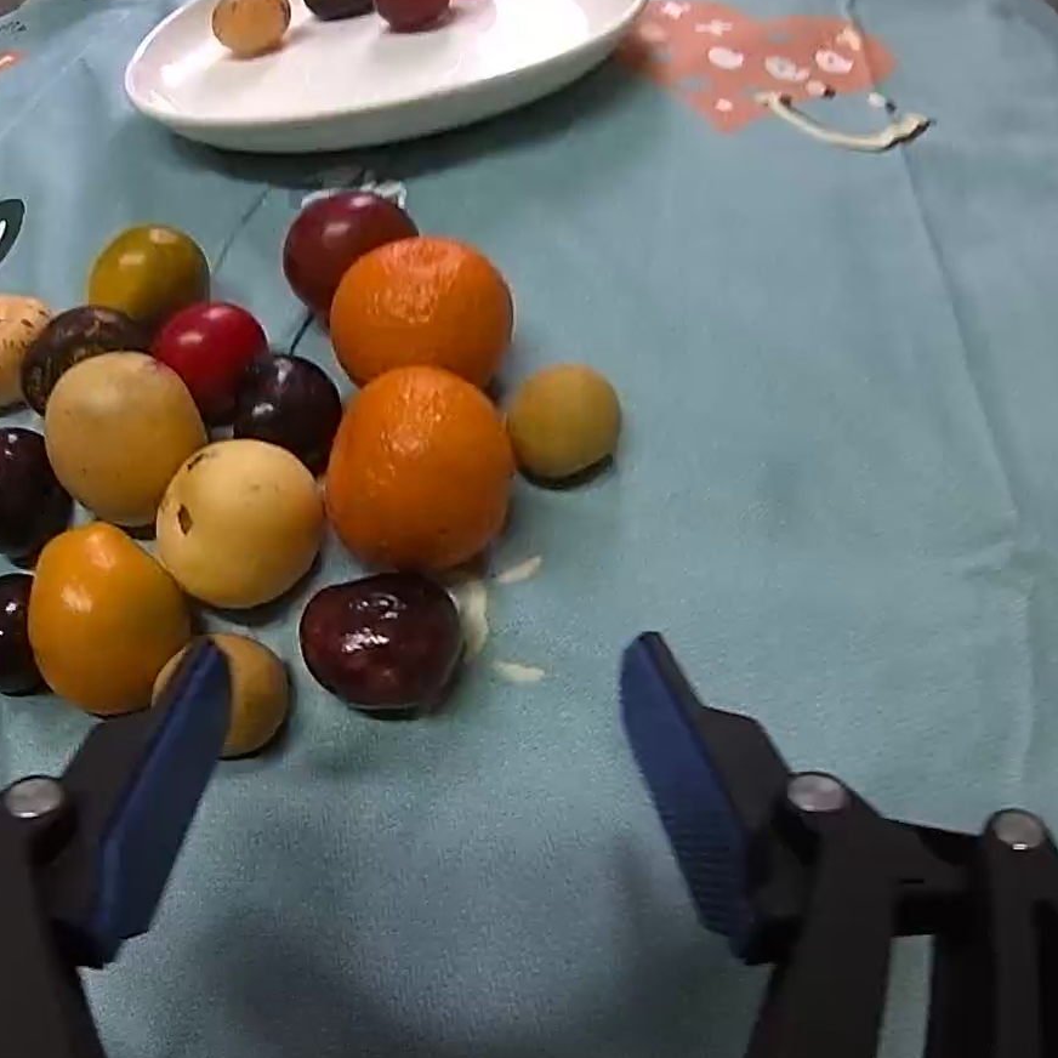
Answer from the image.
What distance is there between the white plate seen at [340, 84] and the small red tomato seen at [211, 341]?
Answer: approx 18.5 centimeters
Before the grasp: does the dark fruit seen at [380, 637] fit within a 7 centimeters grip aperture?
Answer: Yes.
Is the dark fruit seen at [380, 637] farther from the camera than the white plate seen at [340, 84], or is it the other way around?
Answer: The white plate is further.
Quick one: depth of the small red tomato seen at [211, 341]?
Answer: 19.3 centimeters from the camera.
